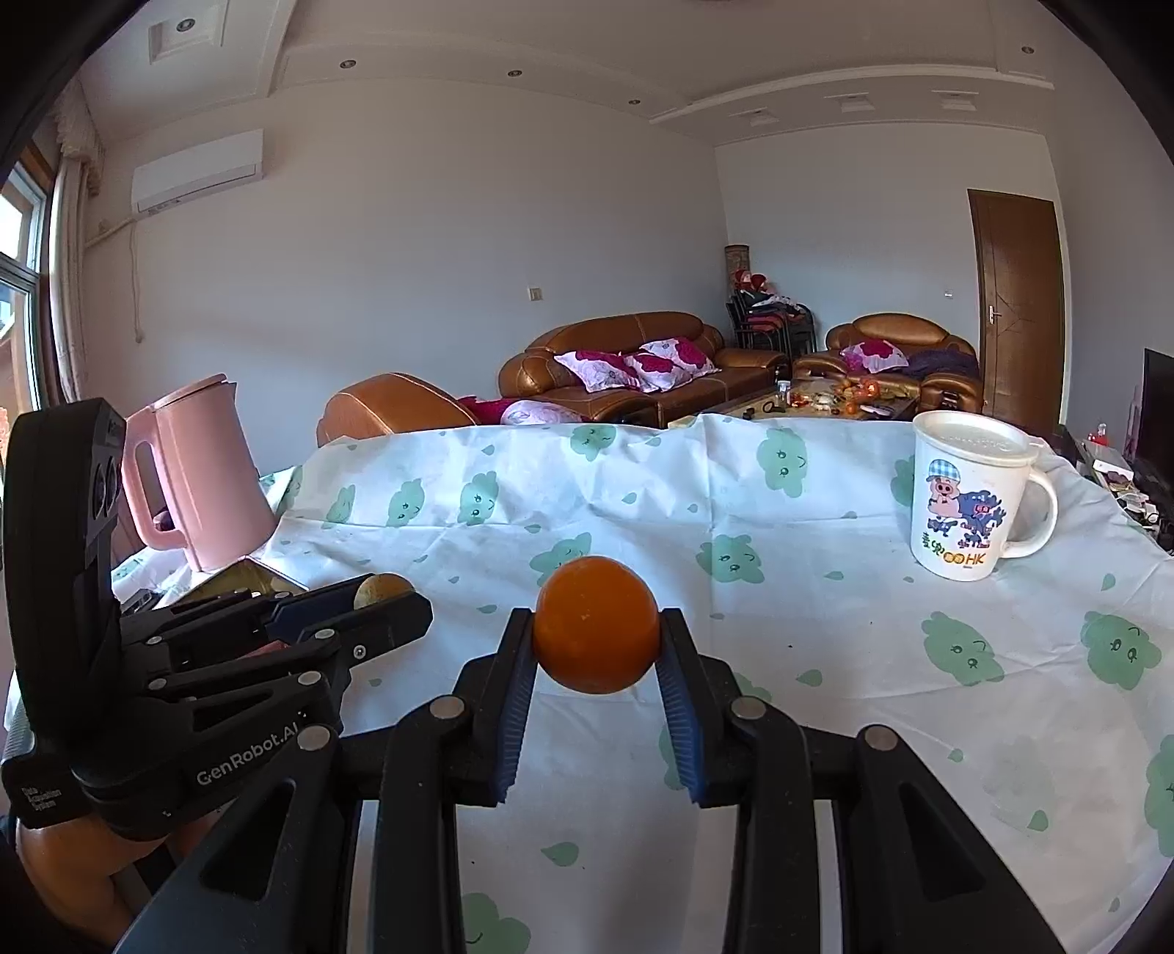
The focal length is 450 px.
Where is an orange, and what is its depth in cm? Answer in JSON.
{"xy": [596, 621], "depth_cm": 10.5}
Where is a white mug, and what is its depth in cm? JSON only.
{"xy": [972, 472], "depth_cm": 19.8}
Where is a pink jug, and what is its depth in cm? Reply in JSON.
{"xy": [218, 508], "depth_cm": 39.0}
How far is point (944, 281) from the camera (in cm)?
262.1
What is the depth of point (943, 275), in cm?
261.1
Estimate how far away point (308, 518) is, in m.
0.471
